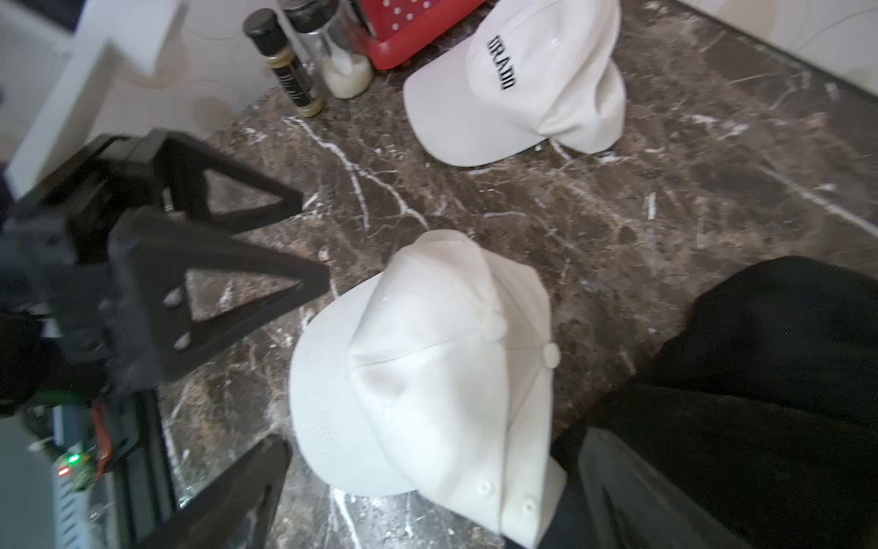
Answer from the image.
What vertical correction in the tool frame aligns the tool tip with the black cap located at 263,29?
6.3 inches up
Camera view: the black cap located at 263,29 left or right of the gripper?
left
How far does the hand need to go straight ahead to be even with the black cap located at 263,29?
13.4 inches
